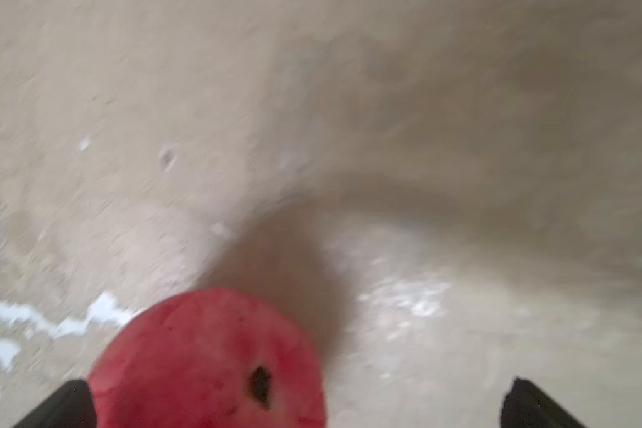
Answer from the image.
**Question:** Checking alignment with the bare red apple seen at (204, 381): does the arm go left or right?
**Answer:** That's left.

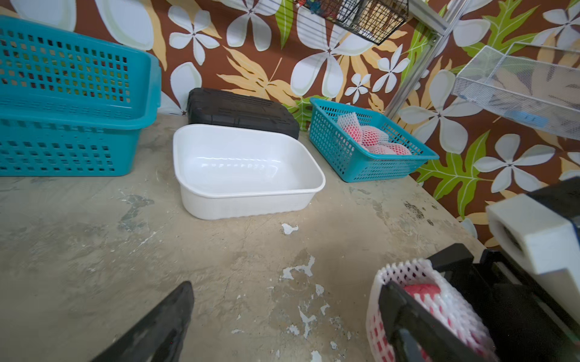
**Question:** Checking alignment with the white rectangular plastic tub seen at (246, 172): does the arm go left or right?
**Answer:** That's left.

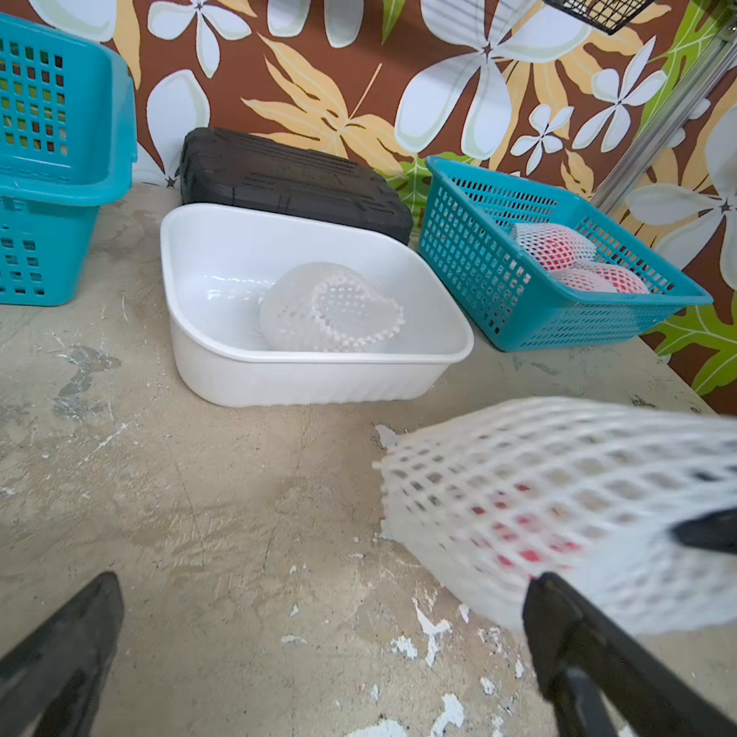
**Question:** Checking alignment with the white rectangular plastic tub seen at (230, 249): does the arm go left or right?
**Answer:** That's left.

